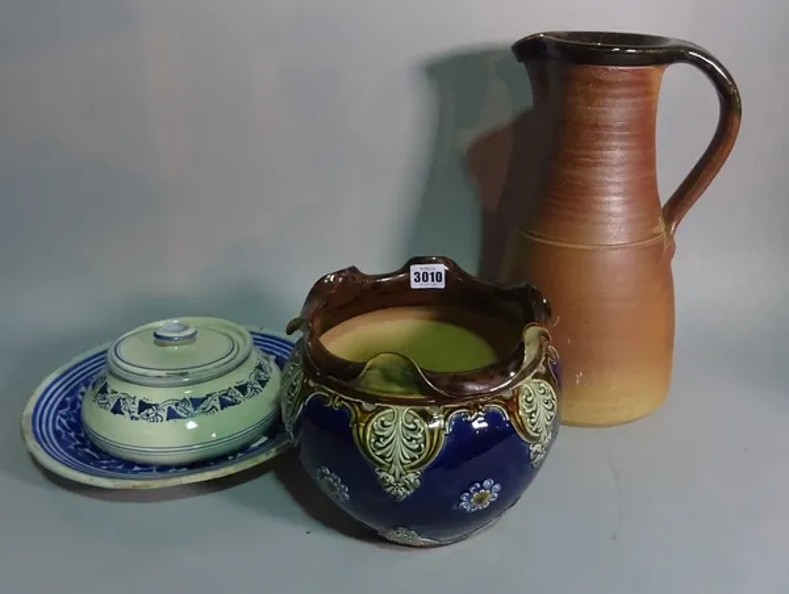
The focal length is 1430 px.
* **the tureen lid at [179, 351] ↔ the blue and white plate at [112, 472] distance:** 0.13 meters
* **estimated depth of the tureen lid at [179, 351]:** 1.30 meters
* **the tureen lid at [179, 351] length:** 0.13 meters
